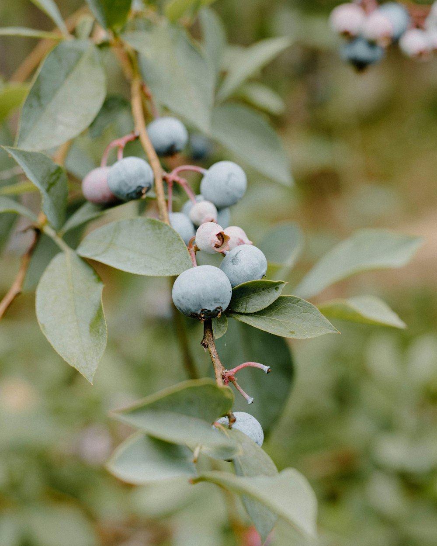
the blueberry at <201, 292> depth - 7.3 inches
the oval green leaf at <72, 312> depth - 8.5 inches
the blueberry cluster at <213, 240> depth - 7.8 inches
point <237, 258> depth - 7.7 inches
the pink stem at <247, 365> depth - 7.6 inches
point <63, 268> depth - 9.1 inches
